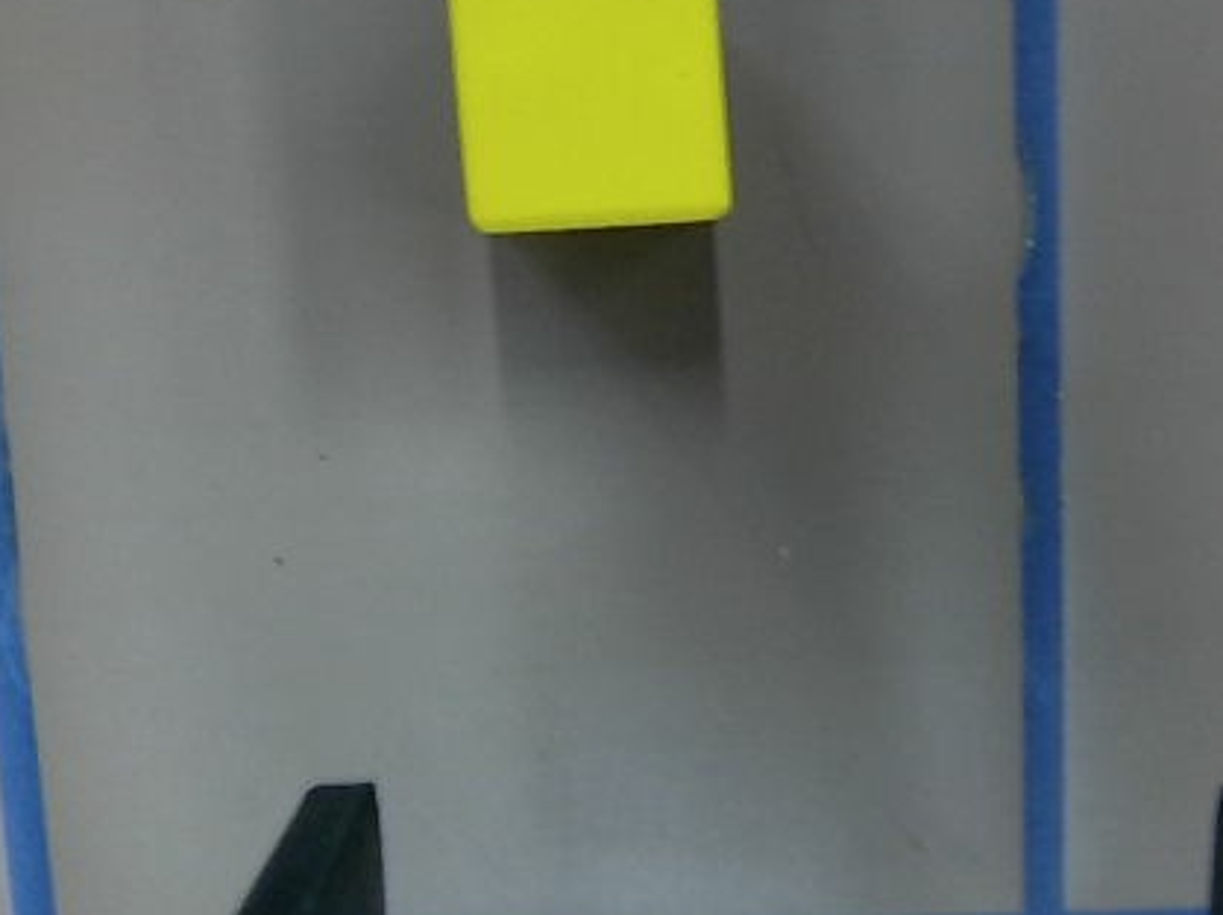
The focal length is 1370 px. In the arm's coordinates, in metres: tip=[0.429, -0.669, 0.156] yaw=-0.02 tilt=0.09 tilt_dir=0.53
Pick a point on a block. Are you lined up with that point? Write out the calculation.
Block: at (585, 57)
Where the gripper would land: (683, 434)
Gap right in the picture ≈ -0.021 m
Gap up in the picture ≈ 0.083 m
Picture right, in the arm's axes = (cos(yaw), sin(yaw)) = (cos(-0.02), sin(-0.02)) = (1.000, -0.020)
Picture up, in the arm's axes = (-sin(yaw), cos(yaw)) = (0.020, 1.000)
Move = gap right × picture right + gap up × picture up = -0.021 × (1.000, -0.020) + 0.083 × (0.020, 1.000) = (-0.019, 0.083) m
New position = tip + move = (0.429, -0.669) + (-0.019, 0.083) = (0.410, -0.586) m
Length of the move = √((-0.019)² + 0.083²) = 0.085 m
Lined up (within 0.02 m)? 0.085 ≥ 0.02, so no
